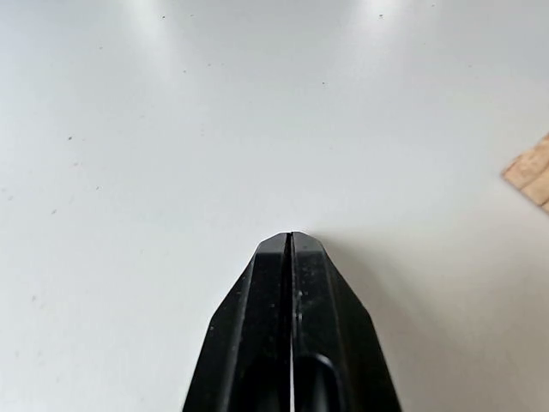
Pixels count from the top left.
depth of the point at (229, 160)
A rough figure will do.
I'd say 12 centimeters.
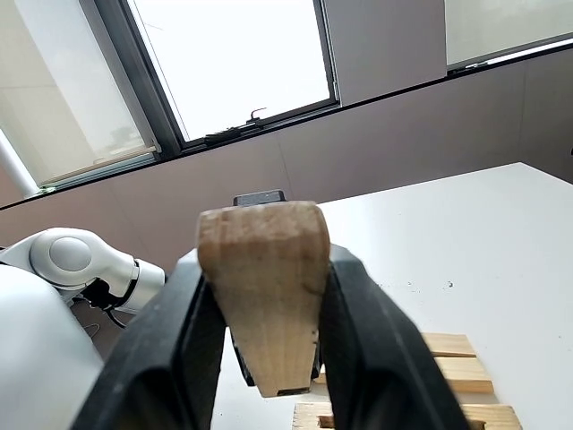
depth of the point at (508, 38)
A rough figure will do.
I'd say 124 centimeters.
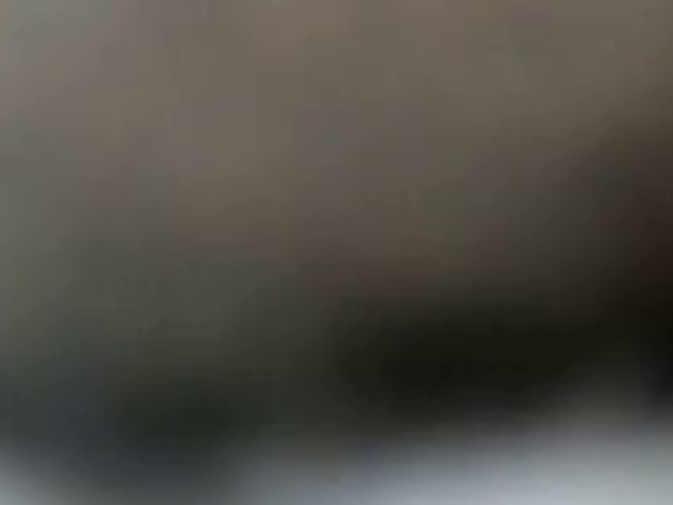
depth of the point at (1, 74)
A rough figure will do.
I'd say 11 centimeters.
